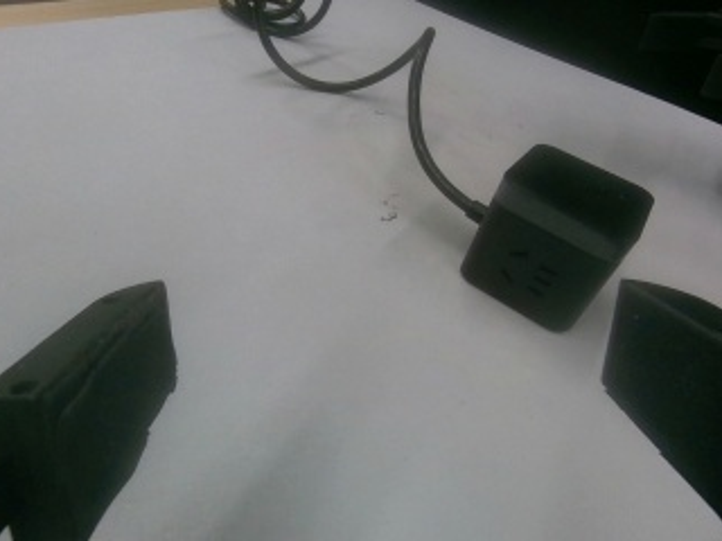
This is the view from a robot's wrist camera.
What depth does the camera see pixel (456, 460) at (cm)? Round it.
Roughly 17 cm.
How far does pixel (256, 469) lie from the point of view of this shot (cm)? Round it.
Roughly 16 cm.
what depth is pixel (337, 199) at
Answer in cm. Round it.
Roughly 27 cm.
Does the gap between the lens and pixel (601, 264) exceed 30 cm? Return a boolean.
False
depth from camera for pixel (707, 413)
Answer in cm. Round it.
Roughly 7 cm.
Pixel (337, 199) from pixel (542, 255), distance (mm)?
Roughly 114 mm.
